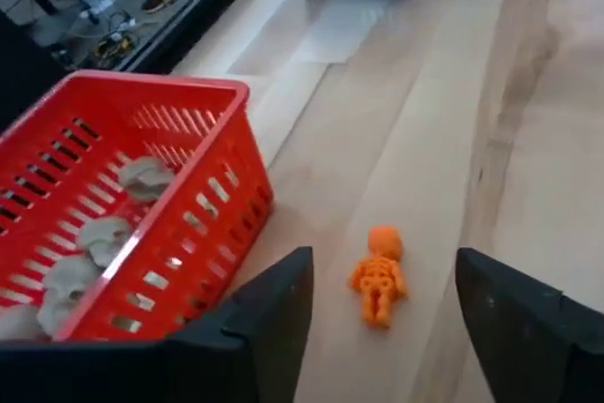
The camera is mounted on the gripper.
**Question:** Tell me how far the end effector's fingertips are from the orange skeleton at (377, 284). (in inches) Digits only.
**Answer:** 0.7

